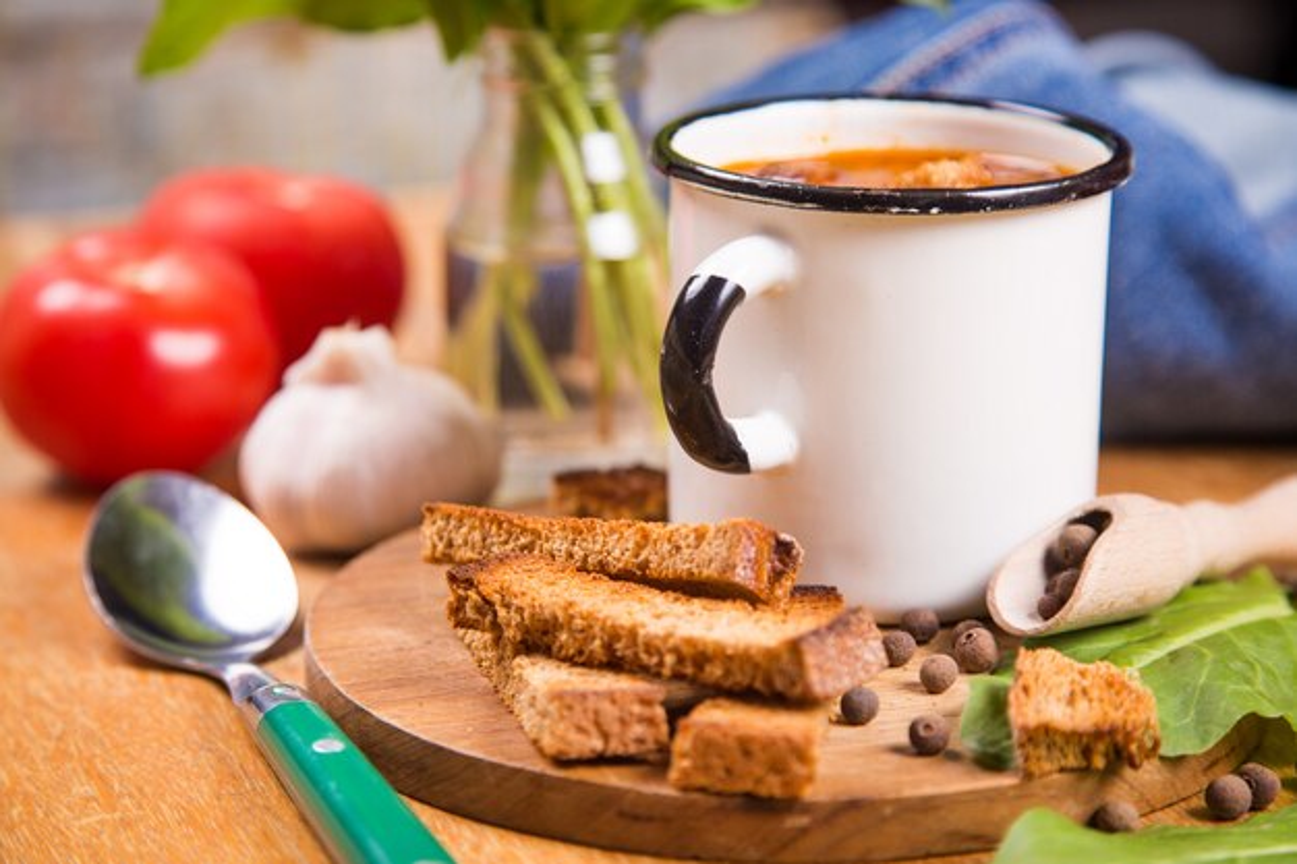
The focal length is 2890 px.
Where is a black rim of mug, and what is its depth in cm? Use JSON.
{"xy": [902, 197], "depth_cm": 52.4}
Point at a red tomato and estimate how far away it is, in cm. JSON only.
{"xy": [291, 245], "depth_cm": 73.7}
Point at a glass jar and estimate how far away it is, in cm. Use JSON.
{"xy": [558, 257], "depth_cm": 66.9}
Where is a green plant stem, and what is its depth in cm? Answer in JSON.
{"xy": [603, 199], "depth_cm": 66.2}
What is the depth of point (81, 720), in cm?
55.7
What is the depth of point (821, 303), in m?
0.537
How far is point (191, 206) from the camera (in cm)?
75.0
